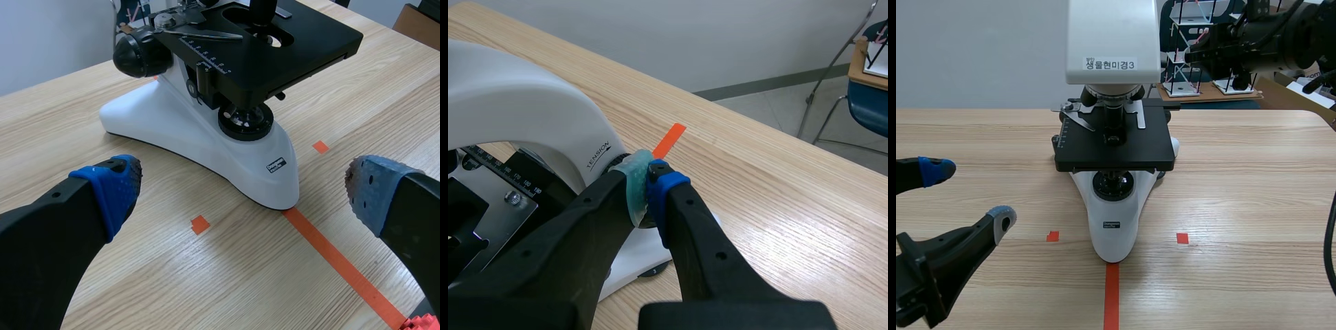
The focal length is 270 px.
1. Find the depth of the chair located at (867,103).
0.807 meters.
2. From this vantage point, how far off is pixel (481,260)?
0.153 meters.
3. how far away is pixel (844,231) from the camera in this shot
0.330 meters.
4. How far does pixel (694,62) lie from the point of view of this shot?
1.153 meters.
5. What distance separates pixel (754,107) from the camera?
1.375 meters.
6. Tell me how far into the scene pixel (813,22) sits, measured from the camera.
1.125 meters.
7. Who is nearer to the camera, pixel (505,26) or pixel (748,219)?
Pixel (748,219).
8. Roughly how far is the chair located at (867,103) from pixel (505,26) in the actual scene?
0.992 meters.
